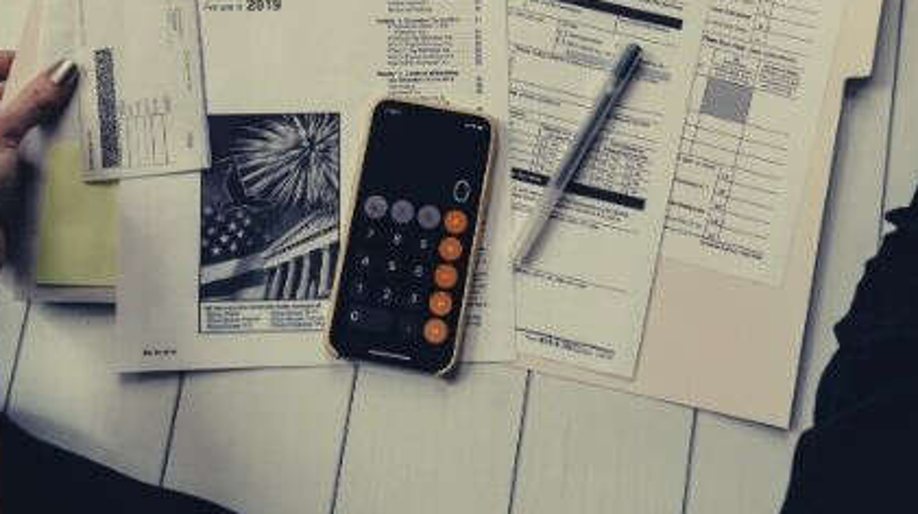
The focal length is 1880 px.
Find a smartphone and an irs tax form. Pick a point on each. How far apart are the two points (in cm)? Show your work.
Smartphone: pixel (413, 238), depth: about 100.2 cm
Irs tax form: pixel (561, 72), depth: about 102.1 cm
Difference in the image plane: about 12.0 cm
Depth difference = 102.1 - 100.2 = 1.9 cm
Distance = sqrt(difference in the image plane^2 + depth difference^2) = sqrt(12.0^2 + 1.9^2) = 12.1 cm
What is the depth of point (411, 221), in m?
1.004
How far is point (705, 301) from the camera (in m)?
1.006
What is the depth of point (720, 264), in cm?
100.9
